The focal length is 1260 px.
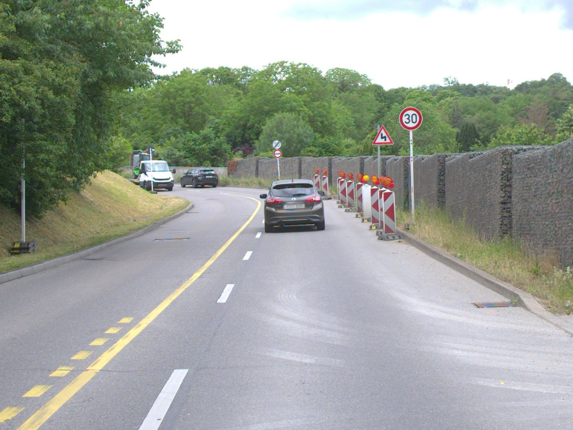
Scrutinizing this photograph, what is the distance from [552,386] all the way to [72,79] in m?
18.8

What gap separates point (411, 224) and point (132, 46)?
961 cm

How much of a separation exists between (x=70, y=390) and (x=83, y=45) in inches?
866

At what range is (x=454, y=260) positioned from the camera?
22.9m

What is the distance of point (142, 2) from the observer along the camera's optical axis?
3125 centimetres

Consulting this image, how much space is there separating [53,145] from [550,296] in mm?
14104

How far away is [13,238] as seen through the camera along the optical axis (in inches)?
1125

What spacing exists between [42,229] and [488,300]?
60.3ft

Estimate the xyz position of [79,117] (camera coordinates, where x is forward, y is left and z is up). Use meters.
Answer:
(26.97, 4.43, 2.07)

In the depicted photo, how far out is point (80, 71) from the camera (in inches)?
1070

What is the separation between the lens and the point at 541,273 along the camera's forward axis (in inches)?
698

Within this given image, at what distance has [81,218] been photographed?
38502 mm

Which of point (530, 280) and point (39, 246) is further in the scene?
point (39, 246)

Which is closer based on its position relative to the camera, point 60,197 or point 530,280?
point 530,280

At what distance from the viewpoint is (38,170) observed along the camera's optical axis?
26689 millimetres

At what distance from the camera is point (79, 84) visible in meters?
26.8

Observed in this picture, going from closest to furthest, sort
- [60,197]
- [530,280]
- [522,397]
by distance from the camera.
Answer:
[522,397] < [530,280] < [60,197]

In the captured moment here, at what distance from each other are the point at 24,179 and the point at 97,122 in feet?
7.46

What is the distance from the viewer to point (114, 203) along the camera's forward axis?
157 feet

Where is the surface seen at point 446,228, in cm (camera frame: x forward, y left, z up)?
(2762, -352, -29)

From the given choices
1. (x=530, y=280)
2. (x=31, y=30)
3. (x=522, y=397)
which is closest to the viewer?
(x=522, y=397)

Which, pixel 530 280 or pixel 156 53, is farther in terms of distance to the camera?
pixel 156 53

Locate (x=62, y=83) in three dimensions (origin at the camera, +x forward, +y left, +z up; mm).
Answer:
(26295, 4686, 2717)
